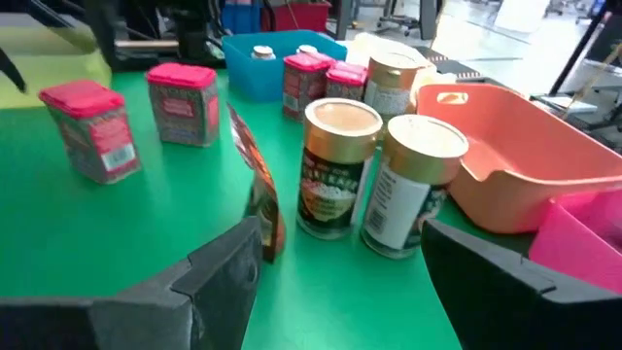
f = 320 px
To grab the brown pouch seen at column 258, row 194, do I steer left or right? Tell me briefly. The answer is left.
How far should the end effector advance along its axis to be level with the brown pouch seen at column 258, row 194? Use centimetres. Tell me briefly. Still 11.9 centimeters.
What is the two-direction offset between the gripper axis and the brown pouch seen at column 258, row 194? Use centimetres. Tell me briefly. Move the gripper 5.5 centimeters left and 3.9 centimeters down.
